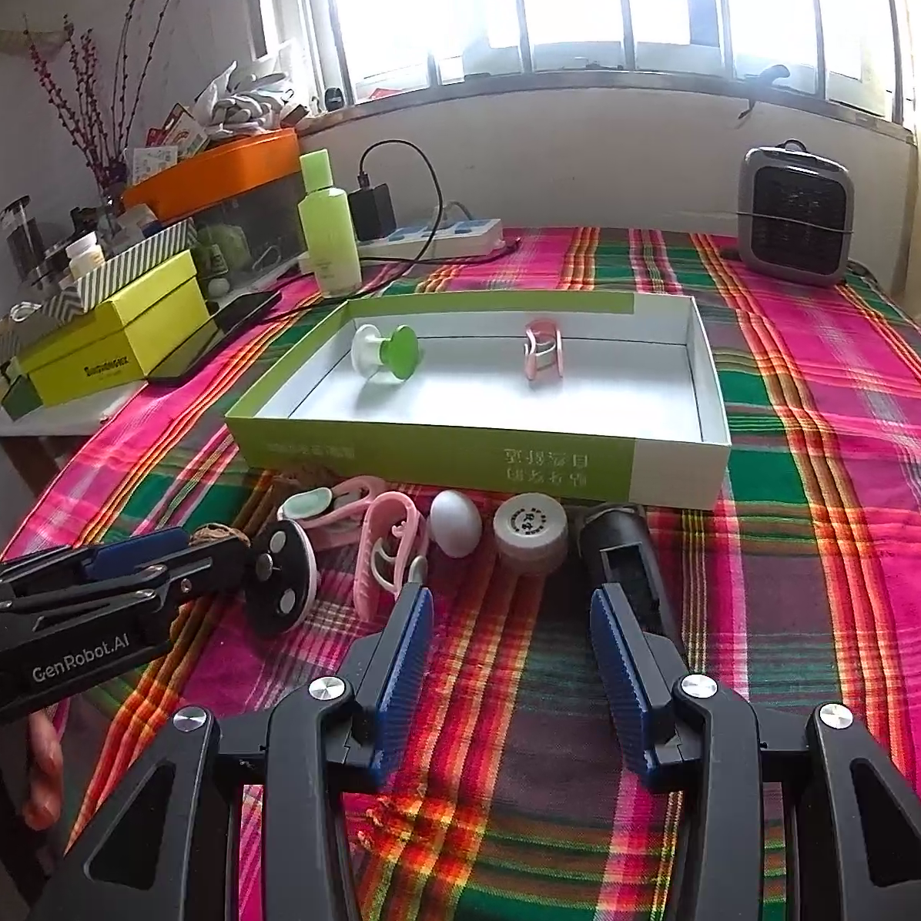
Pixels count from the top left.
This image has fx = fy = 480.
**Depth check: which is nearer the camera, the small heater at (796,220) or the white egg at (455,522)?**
The nearer one is the white egg.

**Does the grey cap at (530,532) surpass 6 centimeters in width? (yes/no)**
no

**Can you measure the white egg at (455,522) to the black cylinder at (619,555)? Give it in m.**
It's about 0.061 meters.

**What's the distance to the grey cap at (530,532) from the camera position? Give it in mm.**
Approximately 169 millimeters.

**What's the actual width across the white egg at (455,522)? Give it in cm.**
I'd estimate 2.1 centimeters.

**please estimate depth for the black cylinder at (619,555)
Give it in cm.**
Its depth is about 15.1 centimeters.

